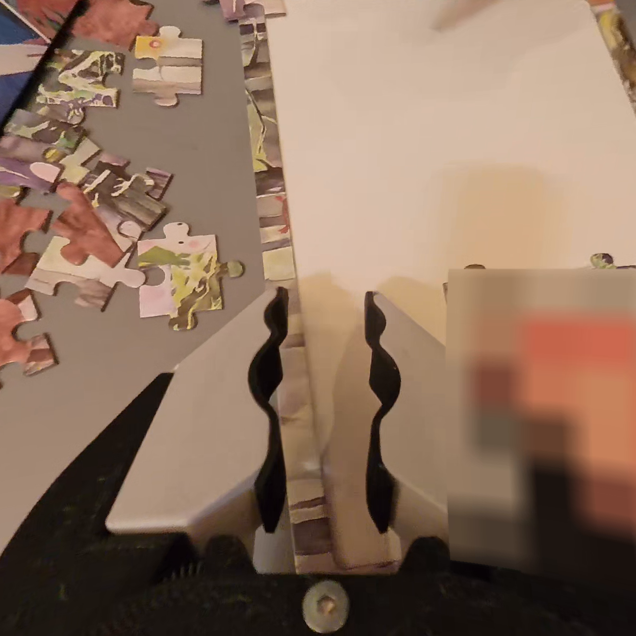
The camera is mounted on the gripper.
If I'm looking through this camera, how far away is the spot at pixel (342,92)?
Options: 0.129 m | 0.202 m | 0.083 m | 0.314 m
0.202 m

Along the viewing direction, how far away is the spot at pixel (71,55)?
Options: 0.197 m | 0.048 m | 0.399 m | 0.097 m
0.197 m

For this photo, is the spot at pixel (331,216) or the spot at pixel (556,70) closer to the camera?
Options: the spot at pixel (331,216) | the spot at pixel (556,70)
the spot at pixel (331,216)

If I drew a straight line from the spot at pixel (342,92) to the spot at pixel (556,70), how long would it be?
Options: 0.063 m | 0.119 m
0.119 m

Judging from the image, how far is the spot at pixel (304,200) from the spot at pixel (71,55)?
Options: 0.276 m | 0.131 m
0.131 m

